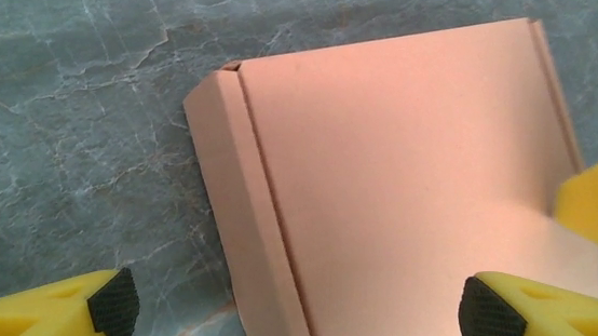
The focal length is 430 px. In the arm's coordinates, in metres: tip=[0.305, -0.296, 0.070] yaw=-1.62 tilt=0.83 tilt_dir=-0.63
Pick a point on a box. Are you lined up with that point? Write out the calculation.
Box: at (379, 171)
Where the gripper would land if it went straight down: (243, 277)
Error right in the image ≈ 0.039 m
Error up in the image ≈ 0.031 m
Image right, in the arm's axes = (cos(yaw), sin(yaw)) = (cos(-1.62), sin(-1.62)) = (-0.049, -0.999)
Image up, in the arm's axes = (-sin(yaw), cos(yaw)) = (0.999, -0.049)
Move = error right × image right + error up × image up = 0.039 × (-0.049, -0.999) + 0.031 × (0.999, -0.049) = (0.029, -0.040) m
New position = tip + move = (0.305, -0.296) + (0.029, -0.040) = (0.334, -0.336) m
Distance to move = √(0.029² + (-0.040)²) = 0.049 m
Lined up (within 0.02 m)? 0.049 ≥ 0.02, so no
